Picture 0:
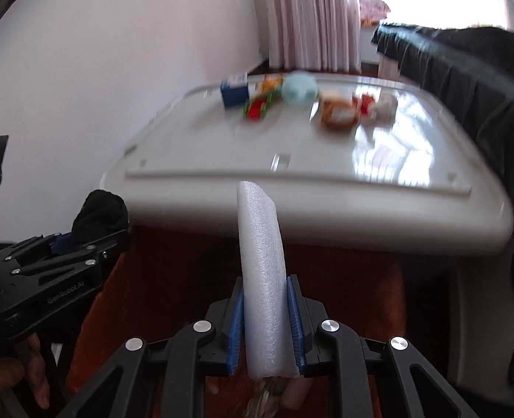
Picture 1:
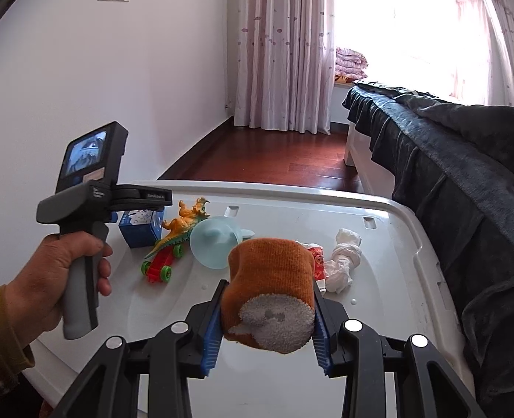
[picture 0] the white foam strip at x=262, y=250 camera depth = 12 centimetres
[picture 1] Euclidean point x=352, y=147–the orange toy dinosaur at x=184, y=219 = 114 centimetres
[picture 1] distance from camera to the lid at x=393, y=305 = 22 centimetres
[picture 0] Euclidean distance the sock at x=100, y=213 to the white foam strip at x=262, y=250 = 13 centimetres
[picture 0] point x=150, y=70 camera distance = 68 centimetres
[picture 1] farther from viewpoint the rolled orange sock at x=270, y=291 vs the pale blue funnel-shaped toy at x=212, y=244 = the pale blue funnel-shaped toy
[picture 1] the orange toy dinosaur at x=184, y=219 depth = 30 centimetres
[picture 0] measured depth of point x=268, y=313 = 10 centimetres
